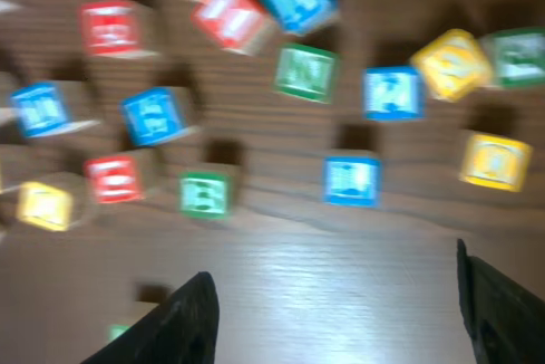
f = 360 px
the blue block @ (393, 92) depth (from camera) = 21.3 cm
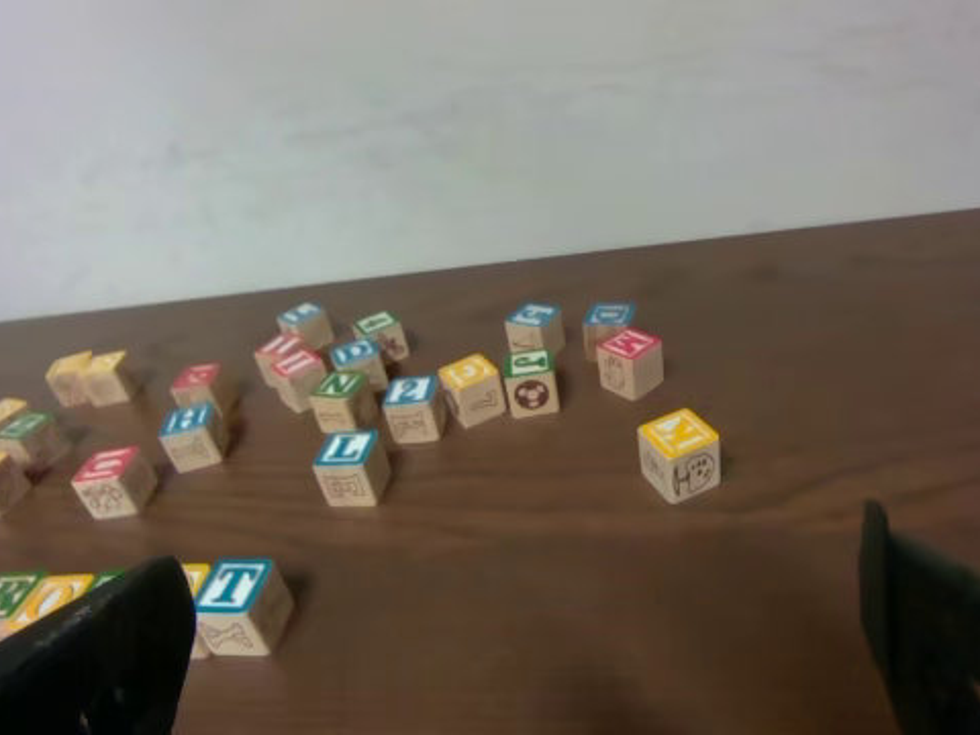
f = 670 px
the yellow block @ (676, 431) depth (from camera) = 33.1 cm
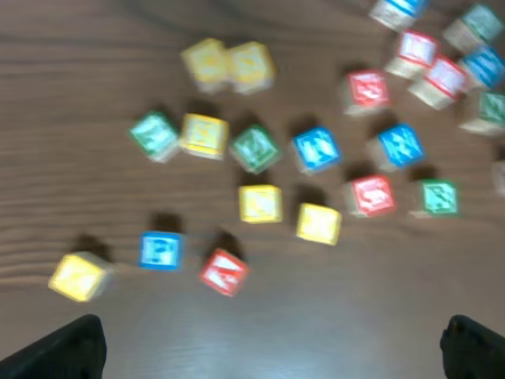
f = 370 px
the blue block @ (161, 244) depth (from camera) = 31.1 cm
